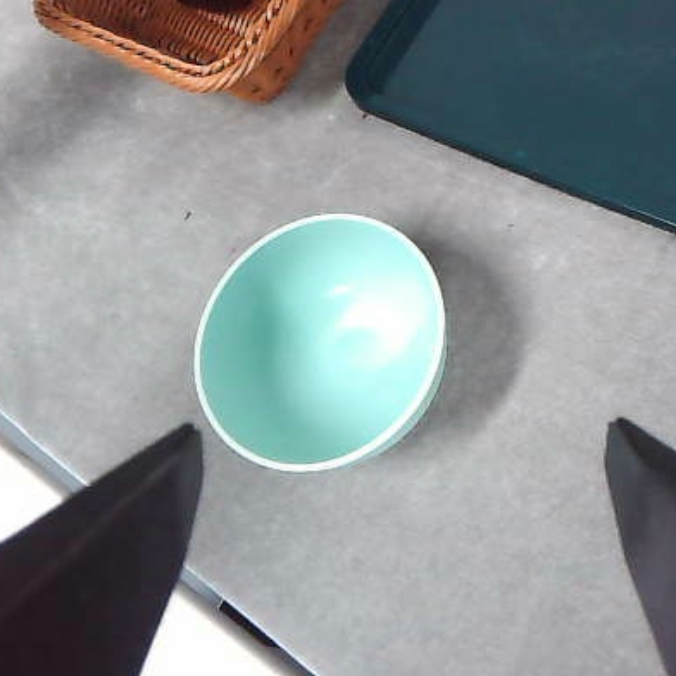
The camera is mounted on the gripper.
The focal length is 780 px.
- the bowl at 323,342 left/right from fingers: 4.1 cm to the left
